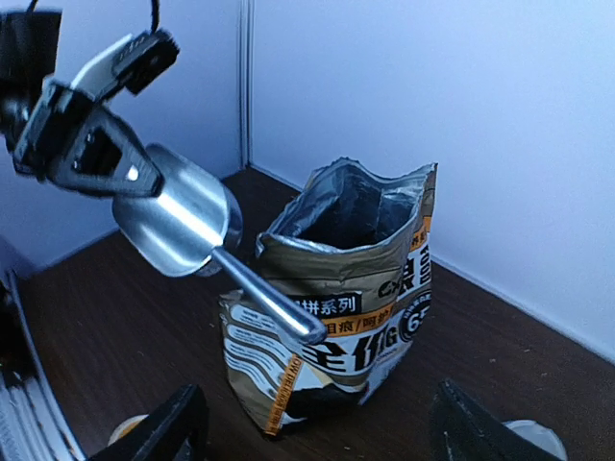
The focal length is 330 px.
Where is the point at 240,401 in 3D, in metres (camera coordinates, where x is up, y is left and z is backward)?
(-0.216, 0.089, -0.360)

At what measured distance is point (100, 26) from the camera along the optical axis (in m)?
0.47

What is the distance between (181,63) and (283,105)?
11.17 inches

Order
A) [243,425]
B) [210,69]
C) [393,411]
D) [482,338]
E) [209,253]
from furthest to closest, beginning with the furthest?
1. [210,69]
2. [482,338]
3. [393,411]
4. [243,425]
5. [209,253]

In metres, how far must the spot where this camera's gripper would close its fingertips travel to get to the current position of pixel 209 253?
0.09

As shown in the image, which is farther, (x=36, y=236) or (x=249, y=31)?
(x=249, y=31)

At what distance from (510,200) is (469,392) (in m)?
0.35

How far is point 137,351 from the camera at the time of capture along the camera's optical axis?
0.44 metres

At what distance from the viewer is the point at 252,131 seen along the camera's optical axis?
3.008 feet

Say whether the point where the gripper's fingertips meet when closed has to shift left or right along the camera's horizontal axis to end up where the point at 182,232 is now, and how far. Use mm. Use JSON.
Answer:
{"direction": "left", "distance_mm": 72}

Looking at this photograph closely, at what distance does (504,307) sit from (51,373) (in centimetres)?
83.8

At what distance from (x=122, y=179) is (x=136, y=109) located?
566 millimetres

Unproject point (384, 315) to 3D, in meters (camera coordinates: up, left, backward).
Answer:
(-0.065, -0.054, -0.235)

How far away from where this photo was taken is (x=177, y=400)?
0.08 m

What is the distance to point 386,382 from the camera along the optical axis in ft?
1.45

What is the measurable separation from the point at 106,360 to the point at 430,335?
537mm

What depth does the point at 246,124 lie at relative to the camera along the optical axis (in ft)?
2.97

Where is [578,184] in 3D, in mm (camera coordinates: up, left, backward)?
(76, -463, -431)

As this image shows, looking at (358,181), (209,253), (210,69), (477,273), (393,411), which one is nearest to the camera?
(209,253)

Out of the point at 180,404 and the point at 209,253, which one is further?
the point at 209,253

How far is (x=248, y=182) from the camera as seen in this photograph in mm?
869

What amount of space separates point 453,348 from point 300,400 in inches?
12.51

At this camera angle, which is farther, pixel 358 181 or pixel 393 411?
pixel 393 411

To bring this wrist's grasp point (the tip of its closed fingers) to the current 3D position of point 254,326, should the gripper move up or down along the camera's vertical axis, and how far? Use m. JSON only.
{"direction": "down", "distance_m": 0.043}

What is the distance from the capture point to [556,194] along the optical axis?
46.6cm

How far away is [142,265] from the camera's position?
0.59 metres

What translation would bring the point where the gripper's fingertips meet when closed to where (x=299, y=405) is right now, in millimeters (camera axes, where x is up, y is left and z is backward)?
(-130, 15, -214)
